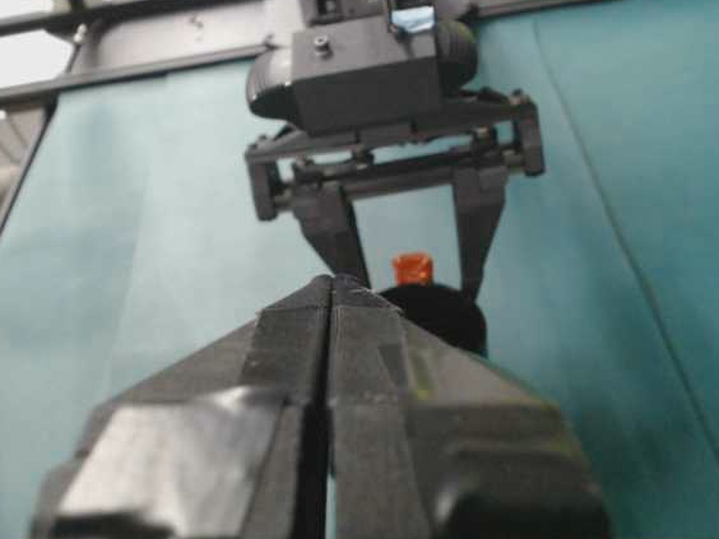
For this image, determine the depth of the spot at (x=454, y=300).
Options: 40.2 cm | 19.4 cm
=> 40.2 cm
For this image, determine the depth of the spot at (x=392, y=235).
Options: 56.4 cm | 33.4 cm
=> 56.4 cm
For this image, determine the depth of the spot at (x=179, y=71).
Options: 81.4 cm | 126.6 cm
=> 81.4 cm
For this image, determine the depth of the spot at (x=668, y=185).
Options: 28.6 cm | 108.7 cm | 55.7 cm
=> 55.7 cm
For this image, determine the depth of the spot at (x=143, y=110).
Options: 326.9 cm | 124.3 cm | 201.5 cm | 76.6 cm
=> 76.6 cm
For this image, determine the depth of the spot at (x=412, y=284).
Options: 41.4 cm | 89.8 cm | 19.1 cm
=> 41.4 cm
